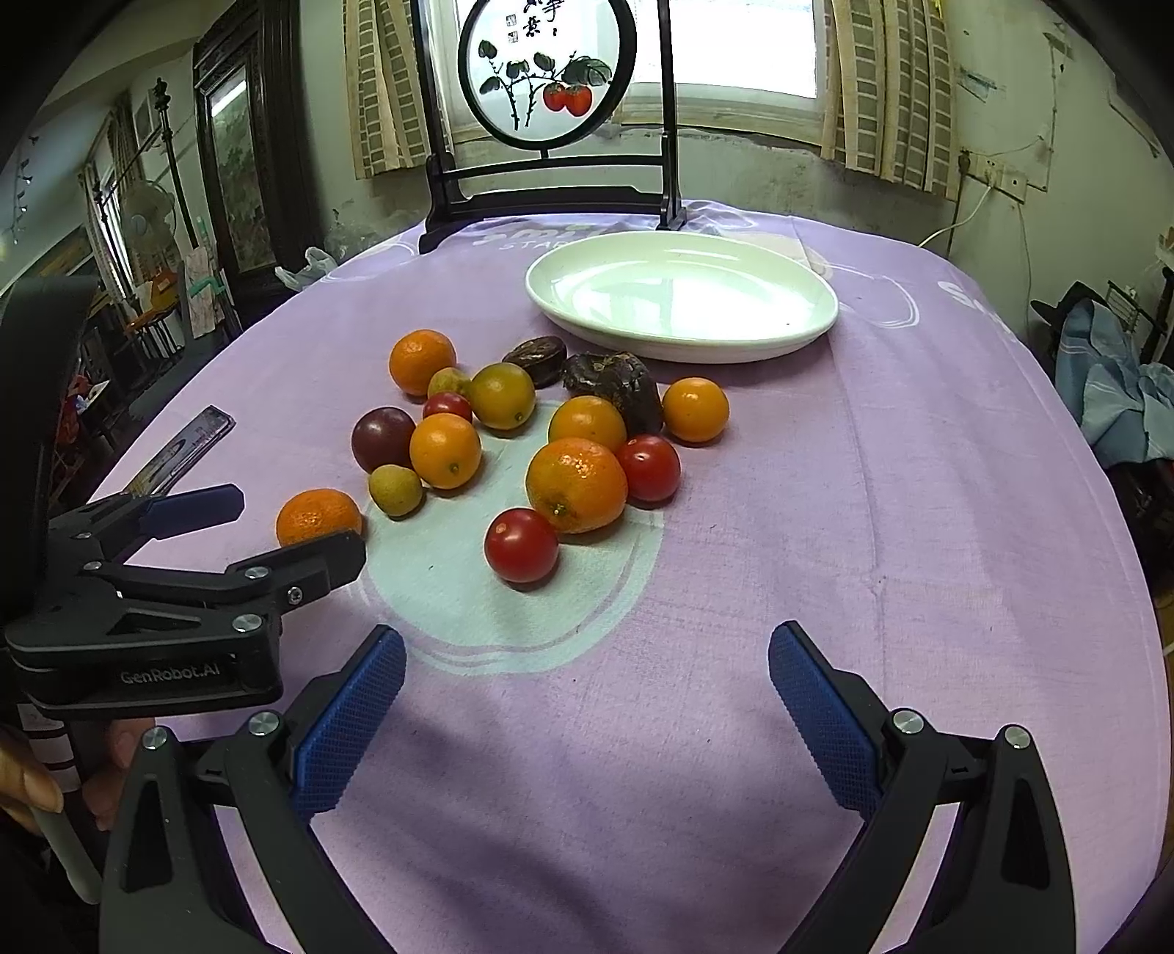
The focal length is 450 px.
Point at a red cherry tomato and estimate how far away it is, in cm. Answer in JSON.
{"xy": [519, 541], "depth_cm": 17.1}
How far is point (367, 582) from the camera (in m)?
0.190
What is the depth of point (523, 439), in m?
0.249
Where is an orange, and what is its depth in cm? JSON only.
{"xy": [577, 485], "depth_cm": 17.8}
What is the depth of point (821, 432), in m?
0.238
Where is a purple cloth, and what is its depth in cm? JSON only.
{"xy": [588, 770], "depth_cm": 13.4}
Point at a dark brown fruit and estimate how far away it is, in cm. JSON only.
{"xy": [621, 379], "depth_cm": 21.5}
